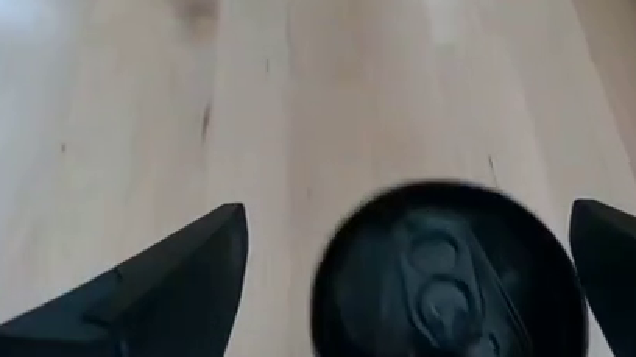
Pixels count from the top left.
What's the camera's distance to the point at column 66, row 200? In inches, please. Roughly 11.9 in.
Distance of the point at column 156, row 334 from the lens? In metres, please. Roughly 0.073 m.
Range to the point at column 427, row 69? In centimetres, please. 30.7 cm from the camera.
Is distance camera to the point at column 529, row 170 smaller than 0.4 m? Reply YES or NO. YES
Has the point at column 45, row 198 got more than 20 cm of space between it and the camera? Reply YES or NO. YES
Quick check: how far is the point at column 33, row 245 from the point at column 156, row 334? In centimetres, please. roughly 26.0 cm
